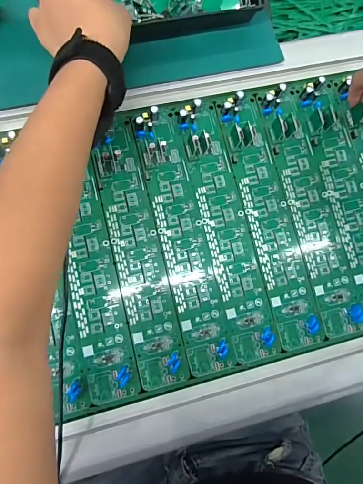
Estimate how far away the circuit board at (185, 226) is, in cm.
35.6
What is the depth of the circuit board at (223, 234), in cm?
36.4
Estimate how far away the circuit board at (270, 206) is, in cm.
36.7
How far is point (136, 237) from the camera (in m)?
0.347
